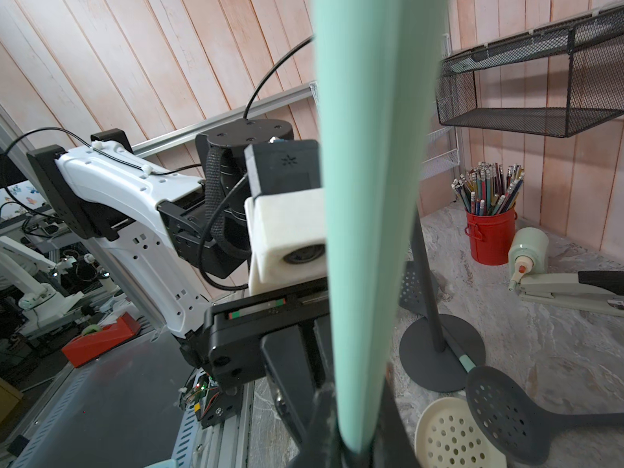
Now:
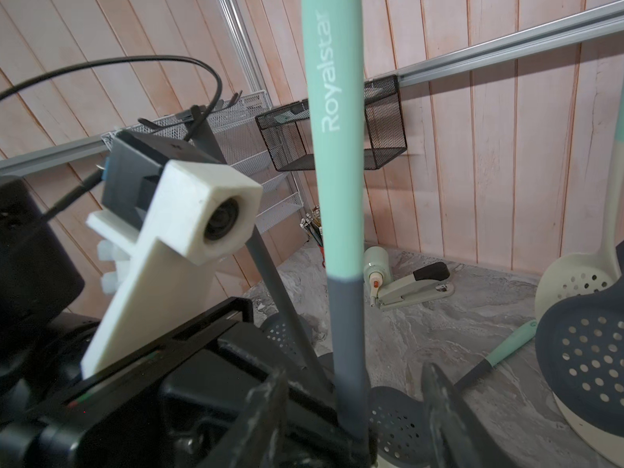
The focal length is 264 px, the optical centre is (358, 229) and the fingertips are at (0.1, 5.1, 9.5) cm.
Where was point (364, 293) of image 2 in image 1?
[503, 273]
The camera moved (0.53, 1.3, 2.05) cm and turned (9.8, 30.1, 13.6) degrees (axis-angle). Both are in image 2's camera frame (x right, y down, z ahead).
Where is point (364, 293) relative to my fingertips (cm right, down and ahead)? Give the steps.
Same point in image 1: (503, 273)
Lens distortion: small
With the camera's turn undone = (503, 273) rotated by (-9.8, -30.1, -13.6) degrees = (365, 296)
Disparity in y = 296 - 293 = 3 px, too small to triangulate
Depth by eye: about 8.4 cm
Right of the camera = (x - centre x) * depth / focal length = (364 - 358) * 8.4 / 264 = 0.2 cm
Down from the camera = (y - centre y) * depth / focal length = (293 - 229) * 8.4 / 264 = 2.0 cm
Offset = (right, down, depth) - fingertips = (0.2, 2.0, 8.4) - (0.1, 5.1, 9.5) = (0.1, -3.1, -1.1) cm
Between the fingers? no
